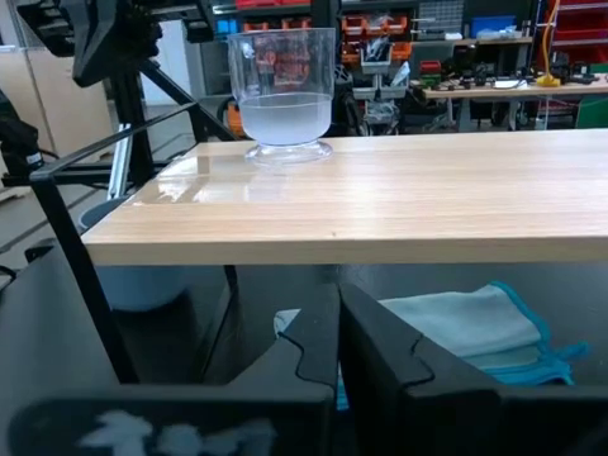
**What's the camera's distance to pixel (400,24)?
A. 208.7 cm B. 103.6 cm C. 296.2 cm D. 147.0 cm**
A. 208.7 cm

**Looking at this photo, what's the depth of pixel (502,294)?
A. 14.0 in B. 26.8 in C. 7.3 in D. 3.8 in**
A. 14.0 in

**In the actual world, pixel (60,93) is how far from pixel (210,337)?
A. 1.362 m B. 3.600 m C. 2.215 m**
B. 3.600 m

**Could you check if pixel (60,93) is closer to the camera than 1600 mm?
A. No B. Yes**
A. No

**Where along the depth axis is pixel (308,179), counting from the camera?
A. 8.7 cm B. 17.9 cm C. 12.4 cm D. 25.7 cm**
D. 25.7 cm

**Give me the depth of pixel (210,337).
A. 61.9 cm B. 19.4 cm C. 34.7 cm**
C. 34.7 cm

